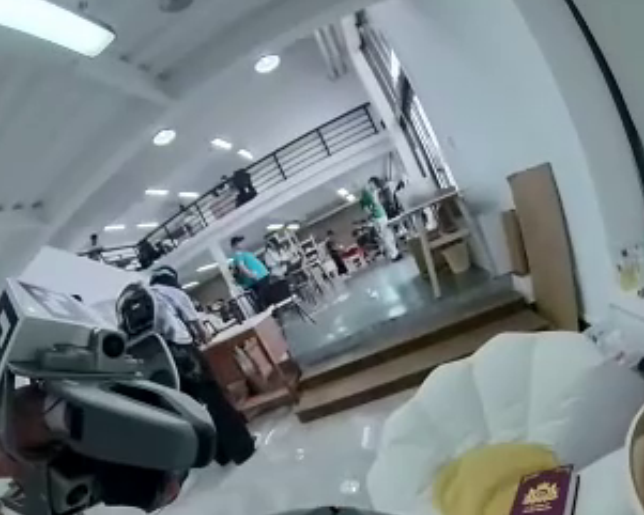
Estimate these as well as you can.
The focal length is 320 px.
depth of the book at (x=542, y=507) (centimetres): 48.6
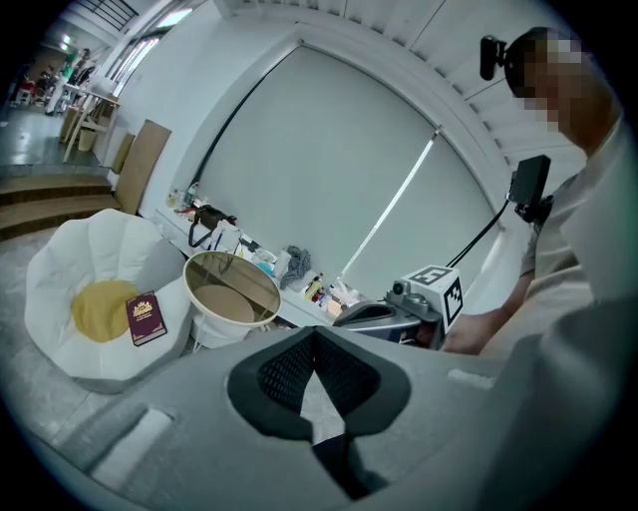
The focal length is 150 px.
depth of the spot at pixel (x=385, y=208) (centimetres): 129.0
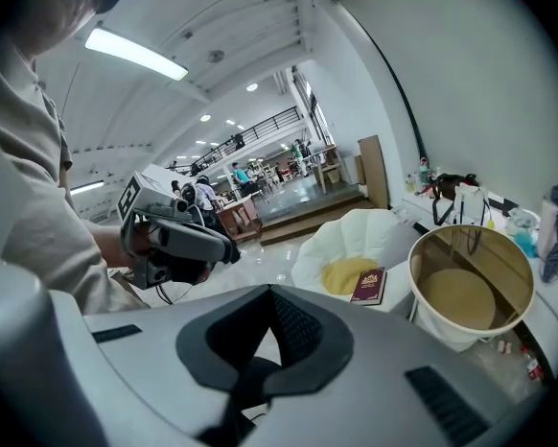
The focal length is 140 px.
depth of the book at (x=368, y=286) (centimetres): 69.0
